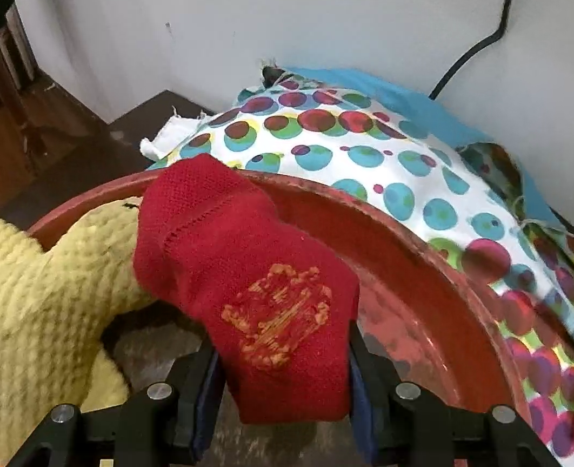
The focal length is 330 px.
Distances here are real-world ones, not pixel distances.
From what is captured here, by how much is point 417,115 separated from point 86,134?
4.393 feet

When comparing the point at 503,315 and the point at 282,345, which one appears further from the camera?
the point at 503,315

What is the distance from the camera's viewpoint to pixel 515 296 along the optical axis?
181 millimetres

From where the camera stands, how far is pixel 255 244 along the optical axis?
0.103 m

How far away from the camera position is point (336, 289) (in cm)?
10.1

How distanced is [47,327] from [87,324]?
2.3cm

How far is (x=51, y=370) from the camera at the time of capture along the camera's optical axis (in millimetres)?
111

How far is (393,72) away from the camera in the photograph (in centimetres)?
27.5

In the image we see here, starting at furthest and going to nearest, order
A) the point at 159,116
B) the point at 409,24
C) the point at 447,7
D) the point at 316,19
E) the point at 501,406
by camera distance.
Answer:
the point at 159,116 > the point at 316,19 > the point at 409,24 > the point at 447,7 > the point at 501,406

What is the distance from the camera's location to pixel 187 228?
10.6 centimetres

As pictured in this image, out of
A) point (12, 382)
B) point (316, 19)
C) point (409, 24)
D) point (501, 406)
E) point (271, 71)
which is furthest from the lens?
point (271, 71)

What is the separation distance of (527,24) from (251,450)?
0.324m

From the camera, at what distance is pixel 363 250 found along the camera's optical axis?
18.4 cm

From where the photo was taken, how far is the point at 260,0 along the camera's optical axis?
1.032 feet

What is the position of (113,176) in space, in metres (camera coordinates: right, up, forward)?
(-0.258, 0.086, 0.445)

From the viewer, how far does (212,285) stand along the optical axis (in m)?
0.099

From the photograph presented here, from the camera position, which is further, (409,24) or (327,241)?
(409,24)

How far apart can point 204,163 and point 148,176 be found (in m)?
0.079

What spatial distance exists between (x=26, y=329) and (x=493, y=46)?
34.1 cm

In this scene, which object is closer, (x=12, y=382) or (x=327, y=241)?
(x=12, y=382)

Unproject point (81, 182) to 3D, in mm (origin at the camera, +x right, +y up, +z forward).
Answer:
(-316, 81, 440)

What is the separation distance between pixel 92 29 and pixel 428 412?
3.357 feet

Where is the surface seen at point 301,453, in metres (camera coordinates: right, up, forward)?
(0.007, -0.106, 0.135)
